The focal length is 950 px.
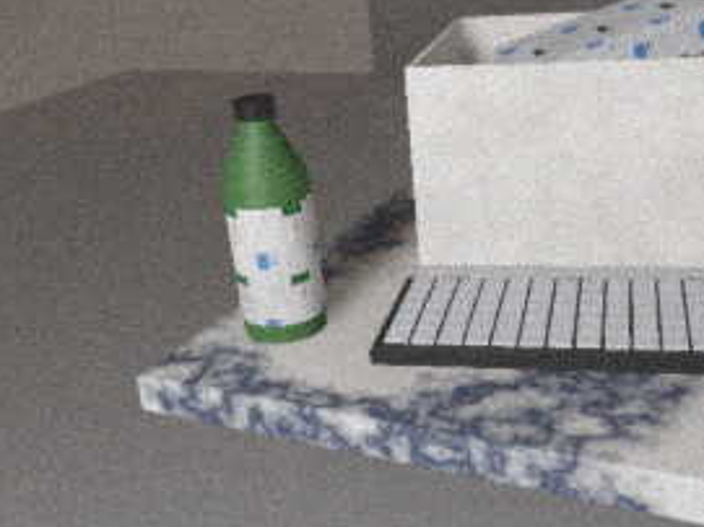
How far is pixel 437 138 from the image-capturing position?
2.576 ft

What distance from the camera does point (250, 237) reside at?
68.5 cm

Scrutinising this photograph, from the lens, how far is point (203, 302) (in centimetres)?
285.2

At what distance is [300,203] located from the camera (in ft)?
2.246

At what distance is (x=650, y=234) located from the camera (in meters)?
0.768

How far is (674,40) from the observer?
816mm

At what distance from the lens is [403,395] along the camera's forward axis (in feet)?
2.041

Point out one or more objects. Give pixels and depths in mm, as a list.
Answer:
- box (624, 32): 814 mm
- keyboard (603, 325): 656 mm

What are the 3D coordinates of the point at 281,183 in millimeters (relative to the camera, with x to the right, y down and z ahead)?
(-49, -56, 671)

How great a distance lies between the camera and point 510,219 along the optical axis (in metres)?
0.795
